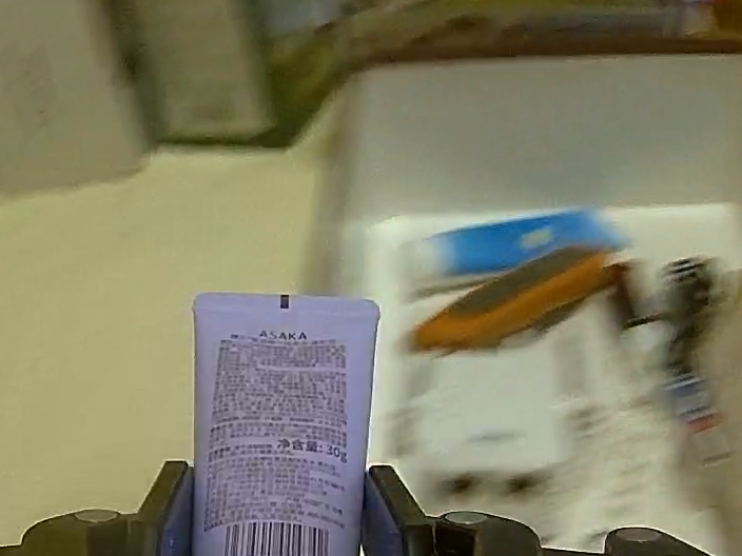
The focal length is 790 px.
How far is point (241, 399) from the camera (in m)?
0.147
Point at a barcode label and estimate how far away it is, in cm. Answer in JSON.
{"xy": [254, 542], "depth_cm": 12.7}
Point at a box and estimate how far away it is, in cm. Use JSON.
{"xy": [37, 81], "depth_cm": 57.3}
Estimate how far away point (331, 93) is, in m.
0.669
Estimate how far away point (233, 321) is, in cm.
16.1
